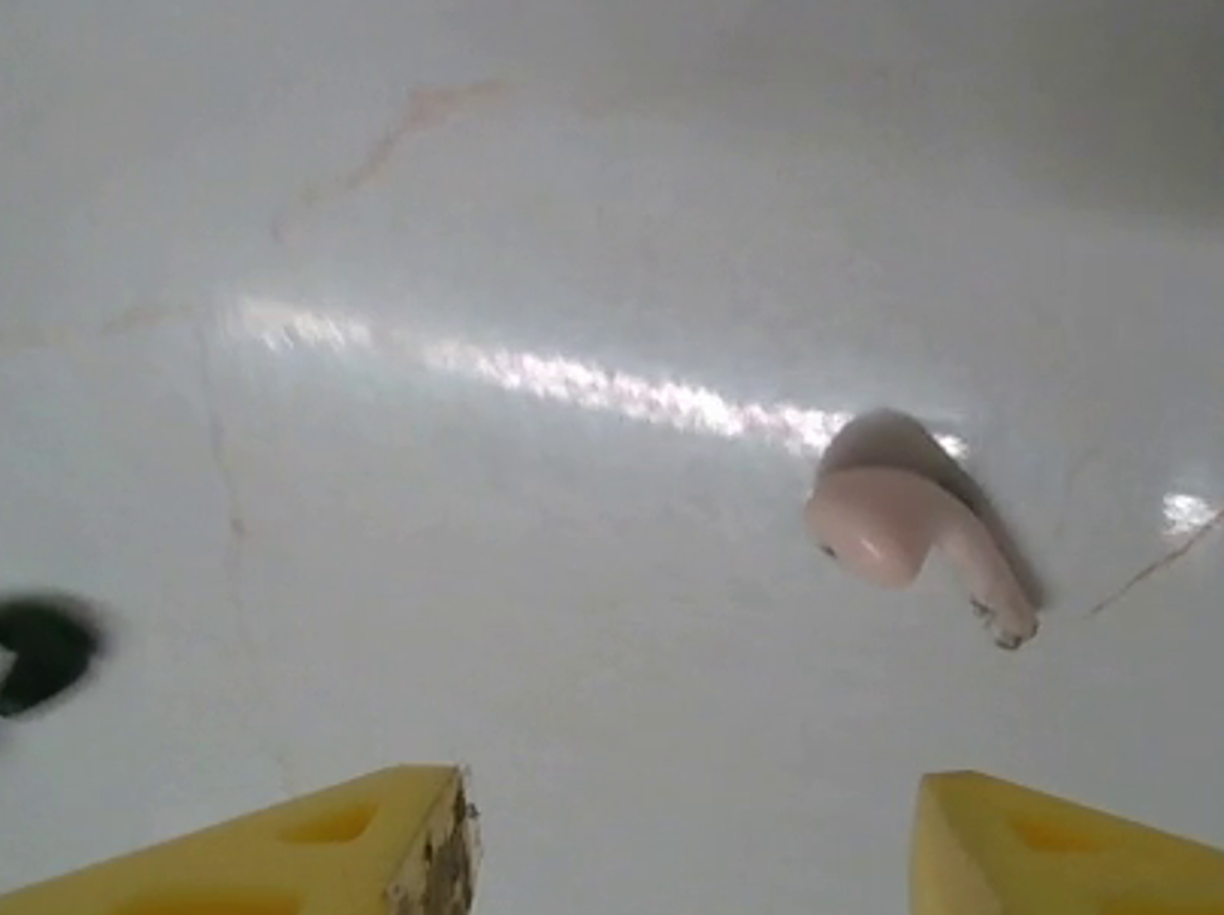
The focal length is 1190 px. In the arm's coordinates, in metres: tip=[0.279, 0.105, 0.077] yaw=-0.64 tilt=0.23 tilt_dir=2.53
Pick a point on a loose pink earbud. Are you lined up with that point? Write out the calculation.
Loose pink earbud: at (914, 523)
Going straight down, the gripper lands at: (804, 445)
Error right in the picture ≈ 0.015 m
Error up in the picture ≈ -0.005 m
Picture right, in the arm's axes = (cos(yaw), sin(yaw)) = (cos(-0.64), sin(-0.64)) = (0.802, -0.597)
Picture up, in the arm's axes = (-sin(yaw), cos(yaw)) = (0.597, 0.802)
Move = error right * picture right + error up * picture up = 0.015 * (0.802, -0.597) + (-0.005) * (0.597, 0.802) = (0.009, -0.013) m
Goal = tip + move = (0.279, 0.105) + (0.009, -0.013) = (0.288, 0.092) m
Distance to move = sqrt(0.009^2 + (-0.013)^2) = 0.016 m
Lined up (within 0.02 m)? 0.016 < 0.02, so yes
